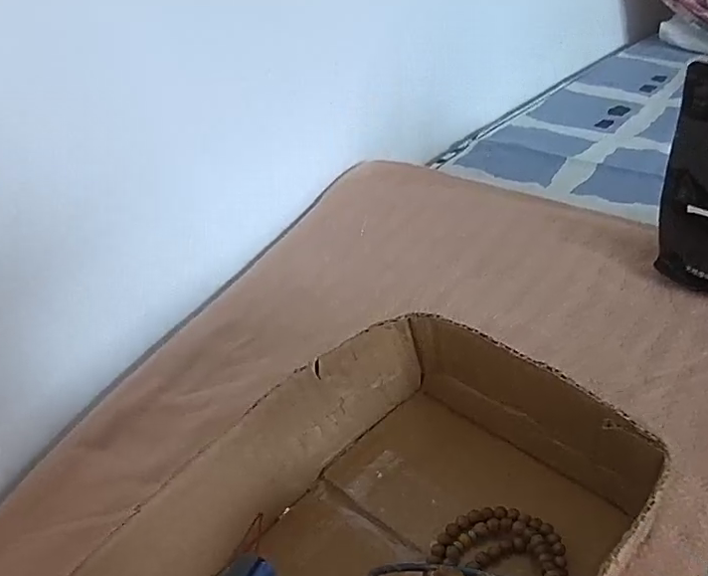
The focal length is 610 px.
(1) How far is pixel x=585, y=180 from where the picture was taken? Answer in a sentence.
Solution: The camera is 54.6 cm from pixel x=585, y=180.
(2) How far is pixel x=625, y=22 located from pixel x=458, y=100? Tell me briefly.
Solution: About 48.8 cm.
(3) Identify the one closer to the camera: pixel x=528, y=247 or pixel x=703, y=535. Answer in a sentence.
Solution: Pixel x=703, y=535 is closer to the camera.
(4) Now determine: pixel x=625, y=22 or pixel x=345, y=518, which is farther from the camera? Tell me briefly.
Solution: Pixel x=625, y=22, by depth.
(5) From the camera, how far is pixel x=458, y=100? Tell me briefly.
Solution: Roughly 67.2 cm from the viewpoint.
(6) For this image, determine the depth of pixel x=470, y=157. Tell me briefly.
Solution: Depth: 63.5 cm.
